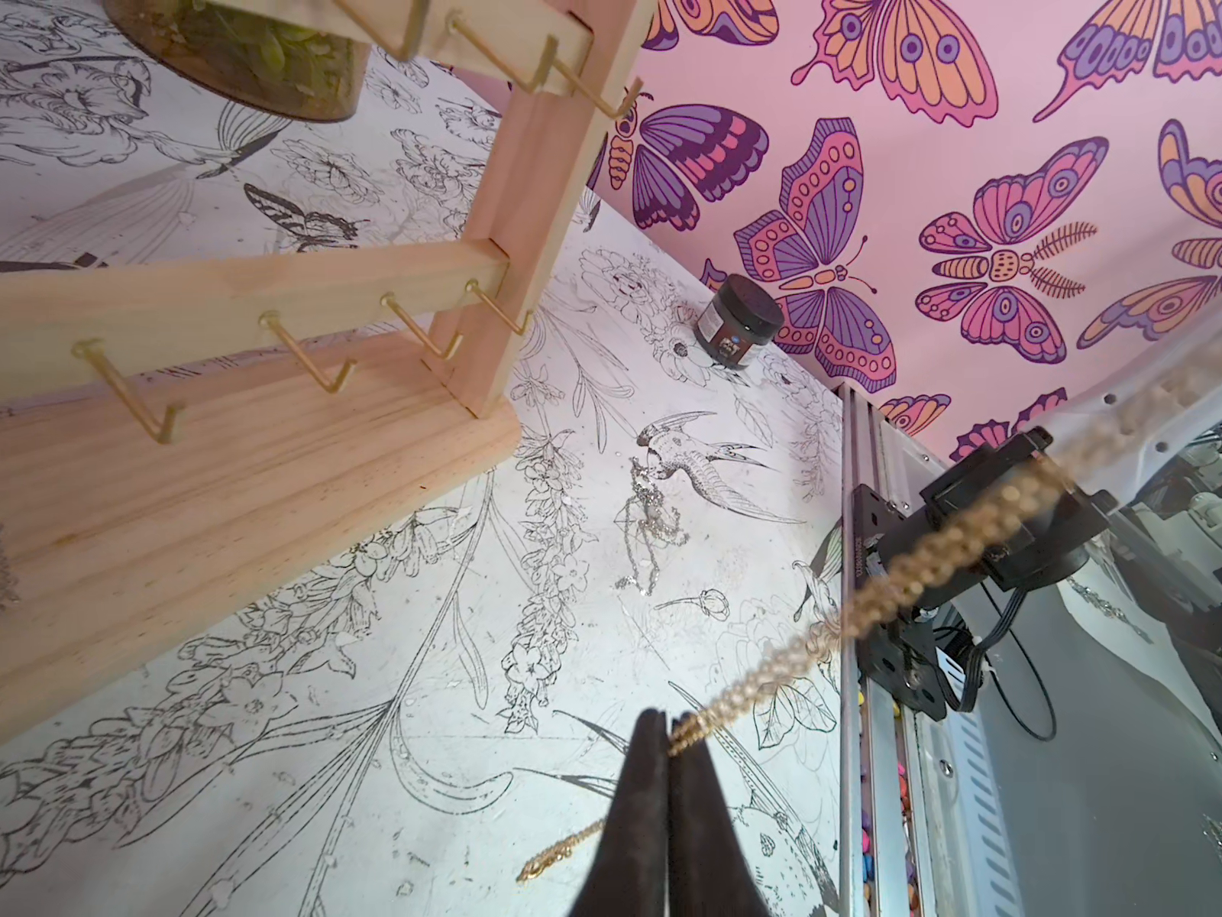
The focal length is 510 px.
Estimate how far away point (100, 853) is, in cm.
13.2
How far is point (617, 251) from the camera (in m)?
0.537
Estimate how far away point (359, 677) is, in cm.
18.7
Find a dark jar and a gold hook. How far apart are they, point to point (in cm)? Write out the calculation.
Dark jar: pixel (743, 319), depth ≈ 48.2 cm
Gold hook: pixel (117, 383), depth ≈ 12.2 cm
Difference in the image plane ≈ 22.3 cm
Depth difference = 48.2 − 12.2 = 36.0 cm
Straight-line distance = √(difference in the image plane² + depth difference²) = √(22.3² + 36.0²) = 42.3 cm
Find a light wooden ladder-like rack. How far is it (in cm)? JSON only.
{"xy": [157, 526], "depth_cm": 17.0}
